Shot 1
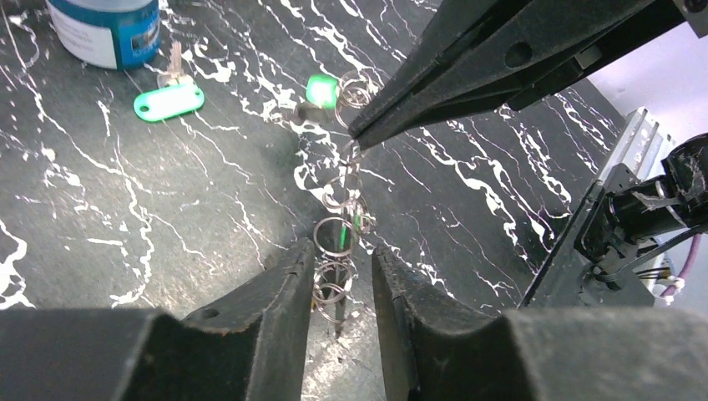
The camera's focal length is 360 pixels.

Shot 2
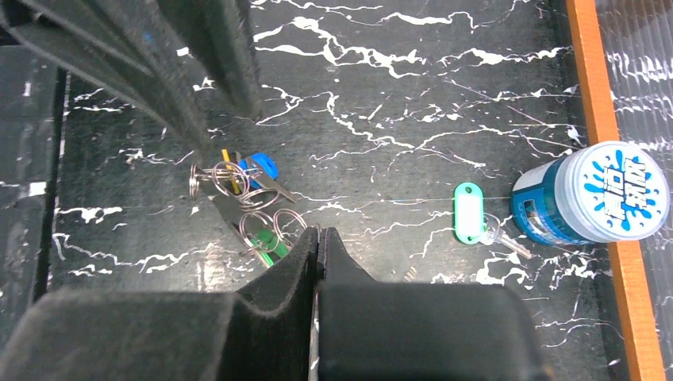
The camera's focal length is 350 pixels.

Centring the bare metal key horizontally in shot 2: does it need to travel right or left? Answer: Left.
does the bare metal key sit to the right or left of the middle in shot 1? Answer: Left.
